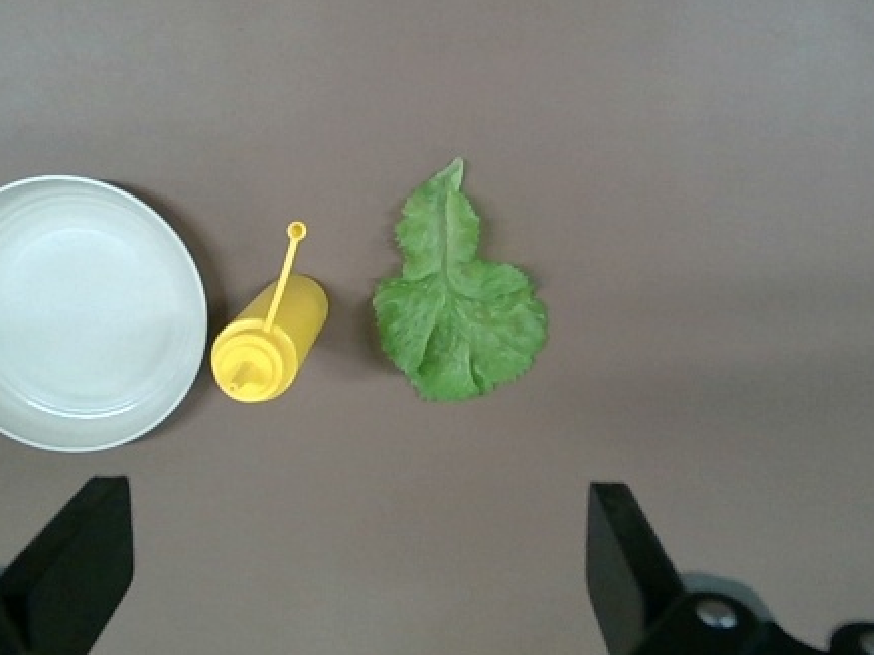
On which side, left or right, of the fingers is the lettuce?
Pretty sure it's right.
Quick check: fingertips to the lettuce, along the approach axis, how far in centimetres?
Estimated 37.7 cm.
